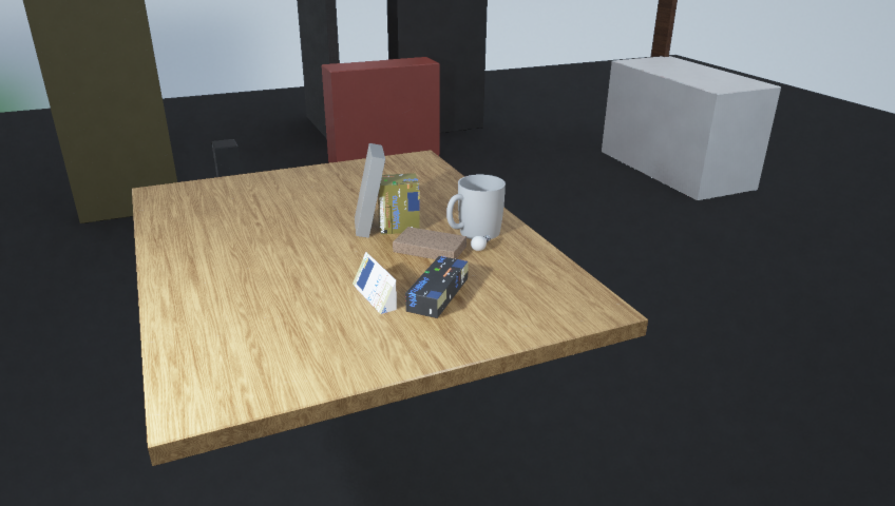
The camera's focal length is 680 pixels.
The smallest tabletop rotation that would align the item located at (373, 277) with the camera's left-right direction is 60°.
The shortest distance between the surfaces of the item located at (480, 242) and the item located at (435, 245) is 0.010m.
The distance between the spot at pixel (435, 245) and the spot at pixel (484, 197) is 0.117m.
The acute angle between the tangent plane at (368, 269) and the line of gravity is 27°.
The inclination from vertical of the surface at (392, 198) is 0°.
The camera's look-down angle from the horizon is 27°.
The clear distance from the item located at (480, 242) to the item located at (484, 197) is 0.013m.
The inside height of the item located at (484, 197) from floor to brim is 0.087m.
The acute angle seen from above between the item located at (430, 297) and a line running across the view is 68°.
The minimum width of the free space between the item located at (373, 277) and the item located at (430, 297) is 0.015m.
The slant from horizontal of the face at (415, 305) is 90°.
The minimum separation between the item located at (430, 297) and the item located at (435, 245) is 0.042m.
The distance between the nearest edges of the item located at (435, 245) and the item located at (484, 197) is 0.016m.
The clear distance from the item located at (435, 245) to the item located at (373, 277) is 0.101m.
